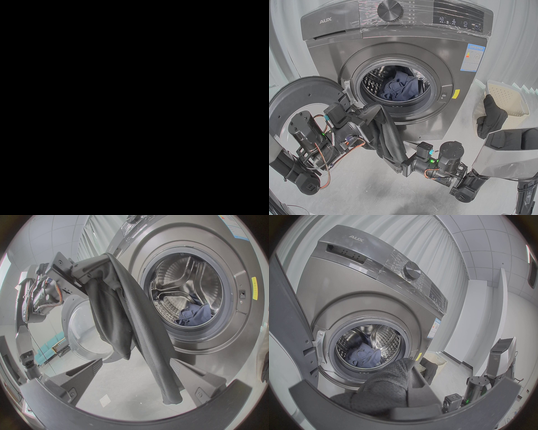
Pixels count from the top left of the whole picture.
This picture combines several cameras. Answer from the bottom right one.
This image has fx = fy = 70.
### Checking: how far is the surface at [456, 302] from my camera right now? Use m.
1.663

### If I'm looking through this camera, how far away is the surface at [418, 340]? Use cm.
34.5

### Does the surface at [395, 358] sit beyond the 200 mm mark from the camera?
yes

